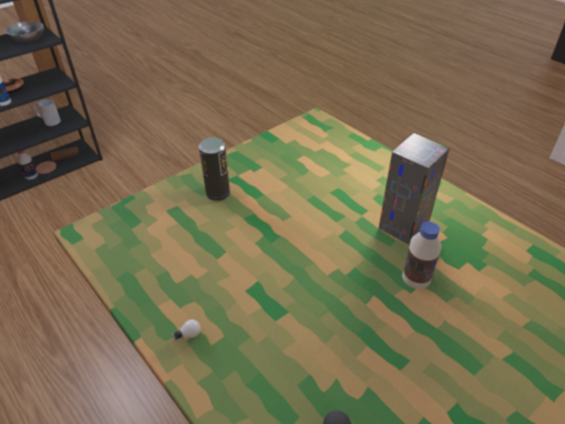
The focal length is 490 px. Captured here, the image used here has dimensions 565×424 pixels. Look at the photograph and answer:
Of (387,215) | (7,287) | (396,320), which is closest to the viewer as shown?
(396,320)

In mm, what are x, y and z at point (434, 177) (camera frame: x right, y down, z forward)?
(273, -63, 875)

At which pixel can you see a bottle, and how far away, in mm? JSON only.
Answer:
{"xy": [422, 257], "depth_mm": 820}

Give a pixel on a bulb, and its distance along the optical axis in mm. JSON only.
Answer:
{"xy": [188, 330], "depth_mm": 785}

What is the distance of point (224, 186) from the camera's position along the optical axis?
1028 millimetres

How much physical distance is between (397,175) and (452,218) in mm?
210

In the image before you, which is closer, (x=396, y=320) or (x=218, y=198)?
(x=396, y=320)

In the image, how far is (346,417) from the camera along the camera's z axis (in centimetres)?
66.8

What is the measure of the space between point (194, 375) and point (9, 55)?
191.8 cm

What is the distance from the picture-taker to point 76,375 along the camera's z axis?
5.625ft

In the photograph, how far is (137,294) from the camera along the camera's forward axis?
869 mm

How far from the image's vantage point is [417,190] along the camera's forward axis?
0.865 metres

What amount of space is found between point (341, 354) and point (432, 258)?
0.223 m

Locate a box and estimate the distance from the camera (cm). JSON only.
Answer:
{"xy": [412, 186], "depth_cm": 86.9}

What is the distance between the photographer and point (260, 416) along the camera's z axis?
706mm

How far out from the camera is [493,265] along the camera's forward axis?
0.914m

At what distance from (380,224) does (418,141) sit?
7.34 inches

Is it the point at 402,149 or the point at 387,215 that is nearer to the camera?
the point at 402,149

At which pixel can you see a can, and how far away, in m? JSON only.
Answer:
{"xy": [214, 168], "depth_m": 0.988}

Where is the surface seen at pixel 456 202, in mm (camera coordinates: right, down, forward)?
(373, -20, 1045)

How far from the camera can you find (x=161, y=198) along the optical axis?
1.060m
